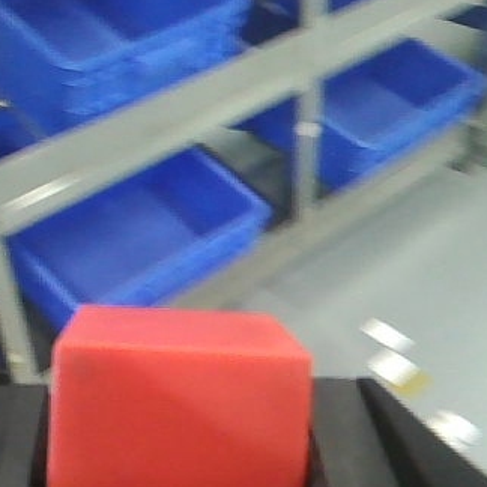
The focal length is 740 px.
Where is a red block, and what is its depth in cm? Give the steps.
Pixel: (181, 406)
Opposite edges: (50, 449), (306, 459)
Size in the image = sqrt((306 - 50)^2 + (459 - 449)^2) = 256 px
Physical size: about 3.3 cm
Distance = focal length * physical size / size in the image = 740 * 3.3 / 256 = 9.5 cm
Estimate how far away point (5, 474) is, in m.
0.093
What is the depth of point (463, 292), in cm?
156.8
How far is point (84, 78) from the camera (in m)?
1.019
